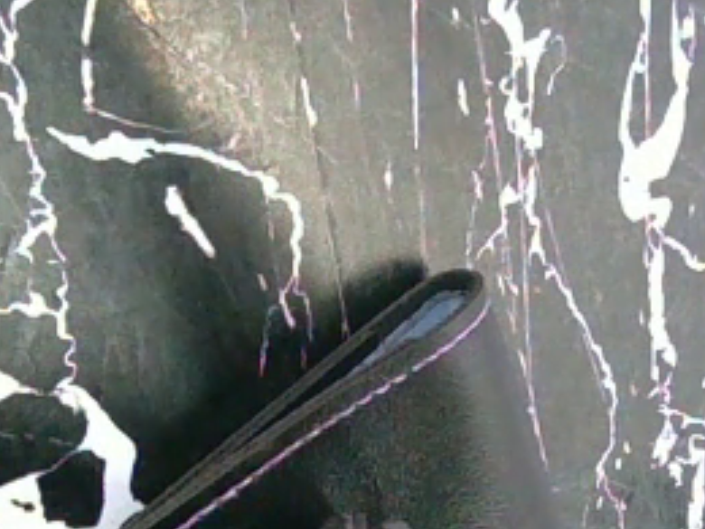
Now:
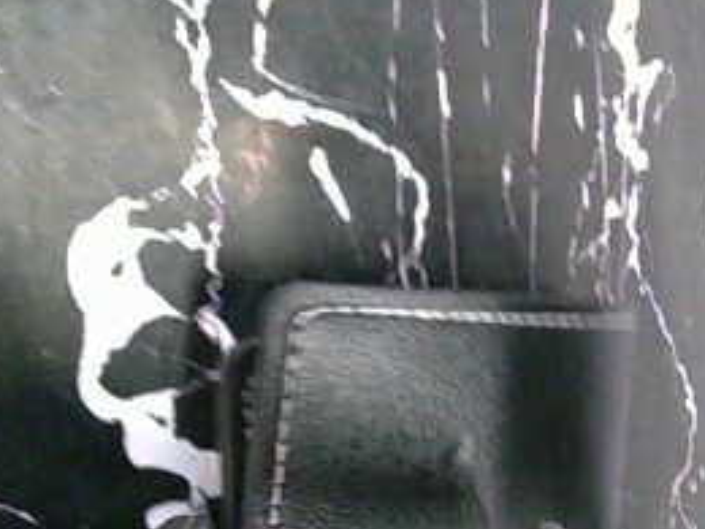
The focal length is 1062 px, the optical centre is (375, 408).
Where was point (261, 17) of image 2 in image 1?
[85, 49]
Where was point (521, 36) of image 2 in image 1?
[391, 25]
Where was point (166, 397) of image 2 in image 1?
[30, 480]
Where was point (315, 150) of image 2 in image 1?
[167, 187]
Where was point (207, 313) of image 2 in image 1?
[65, 384]
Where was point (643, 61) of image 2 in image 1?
[529, 32]
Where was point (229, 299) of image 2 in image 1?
[87, 361]
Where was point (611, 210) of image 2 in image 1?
[507, 196]
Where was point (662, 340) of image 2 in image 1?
[574, 322]
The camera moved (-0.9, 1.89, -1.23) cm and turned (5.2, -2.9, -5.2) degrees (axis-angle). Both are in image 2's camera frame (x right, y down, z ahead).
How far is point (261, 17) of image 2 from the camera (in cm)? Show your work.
Match in image 1: (85, 49)
Lens distortion: small
With the camera's turn undone = (85, 49) rotated by (-5.2, 2.9, 5.2) degrees = (177, 136)
Parallax in y = 136 - 17 = 119 px
Pixels from centre = 136 - 408 = -272 px
Depth = (focal length * move down - pixels from centre * move ahead) / parallax = (1062 * 1.89 - (-272) * (-1.23)) / 119 = (2007.18 - 334.56) / 119 = 1672.62 / 119 = 14.1 cm
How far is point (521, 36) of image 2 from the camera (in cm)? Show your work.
Match in image 1: (391, 25)
Lens distortion: small
With the camera's turn undone = (391, 25) rotated by (-5.2, 2.9, 5.2) degrees = (473, 135)
Parallax in y = 135 - 36 = 99 px
Pixels from centre = 135 - 408 = -273 px
Depth = (focal length * move down - pixels from centre * move ahead) / parallax = (1062 * 1.89 - (-273) * (-1.23)) / 99 = (2007.18 - 335.79) / 99 = 1671.39 / 99 = 16.9 cm
